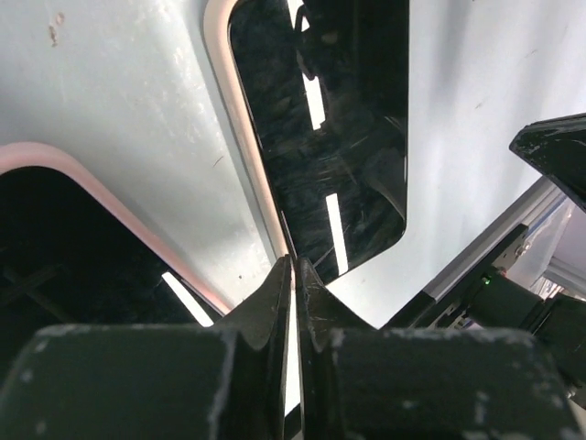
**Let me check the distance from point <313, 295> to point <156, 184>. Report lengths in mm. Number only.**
69

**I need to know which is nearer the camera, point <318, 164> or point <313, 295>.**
point <313, 295>

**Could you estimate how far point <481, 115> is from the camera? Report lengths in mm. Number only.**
248

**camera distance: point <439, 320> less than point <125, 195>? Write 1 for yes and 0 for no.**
0

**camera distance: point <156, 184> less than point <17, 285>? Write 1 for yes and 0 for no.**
0

